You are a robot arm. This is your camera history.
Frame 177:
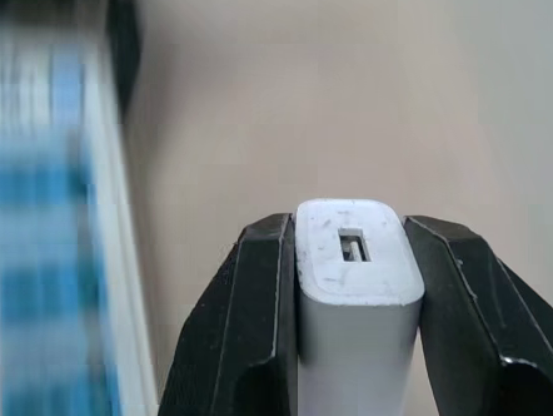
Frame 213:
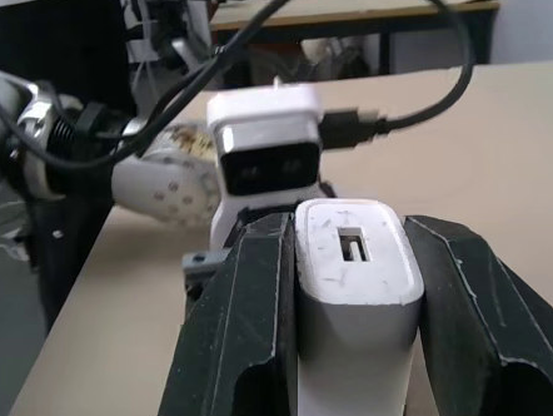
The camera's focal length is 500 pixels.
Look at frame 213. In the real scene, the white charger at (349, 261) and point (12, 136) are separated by 26 cm, point to point.
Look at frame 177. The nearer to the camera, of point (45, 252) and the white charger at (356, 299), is the white charger at (356, 299).
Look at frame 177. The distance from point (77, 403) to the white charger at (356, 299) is 13 cm.
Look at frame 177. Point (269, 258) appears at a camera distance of 8 cm.
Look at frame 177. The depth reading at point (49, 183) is 19 cm.
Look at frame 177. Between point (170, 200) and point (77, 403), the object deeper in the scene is point (170, 200).
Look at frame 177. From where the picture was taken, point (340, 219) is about 10 cm away.
